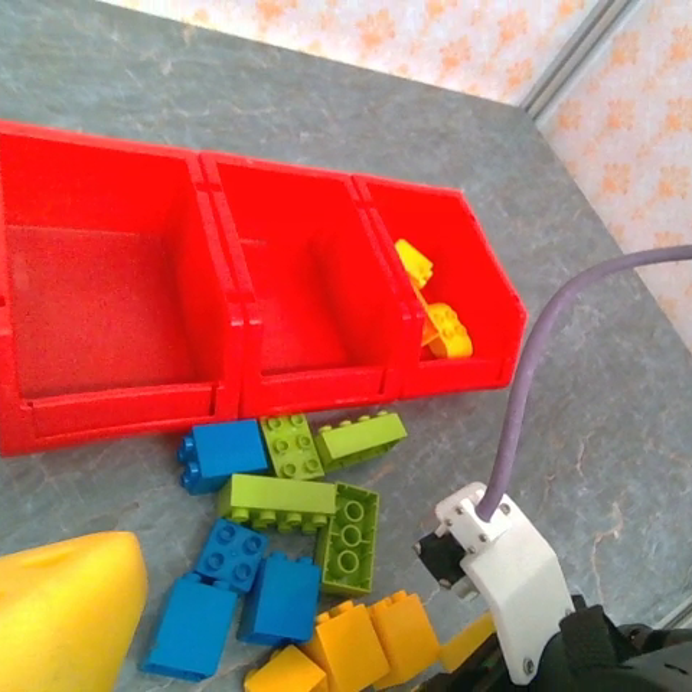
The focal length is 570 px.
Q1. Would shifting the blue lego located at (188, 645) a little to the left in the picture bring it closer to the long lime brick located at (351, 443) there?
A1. no

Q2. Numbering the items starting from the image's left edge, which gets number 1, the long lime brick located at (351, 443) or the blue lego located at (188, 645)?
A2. the blue lego

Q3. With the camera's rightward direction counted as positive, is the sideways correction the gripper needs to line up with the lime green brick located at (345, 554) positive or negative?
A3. negative

